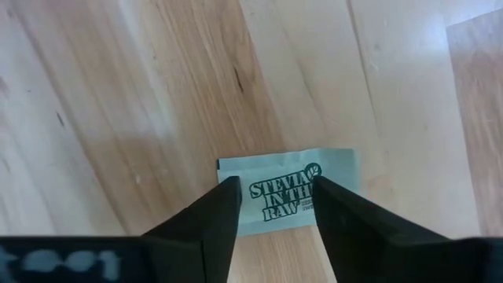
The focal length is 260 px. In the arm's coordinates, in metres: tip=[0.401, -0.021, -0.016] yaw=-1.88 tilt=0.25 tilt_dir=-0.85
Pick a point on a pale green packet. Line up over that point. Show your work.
Pale green packet: pixel (277, 174)
Spot straight below the gripper: (277, 188)
Error right in the image ~ -0.003 m
Error up in the image ~ 0.009 m
Image right, in the arm's axes = (cos(yaw), sin(yaw)) = (cos(-1.88), sin(-1.88)) = (-0.304, -0.953)
Image up, in the arm's axes = (-sin(yaw), cos(yaw)) = (0.953, -0.304)
Move = error right * image right + error up * image up = -0.003 * (-0.304, -0.953) + 0.009 * (0.953, -0.304) = (0.009, 0.000) m
New position = tip + move = (0.401, -0.021) + (0.009, 0.000) = (0.410, -0.021) m
Length of the move = sqrt(0.009**2 + 0.000**2) = 0.009 m
Lined up before the move (within 0.02 m)? 0.009 < 0.02, so yes
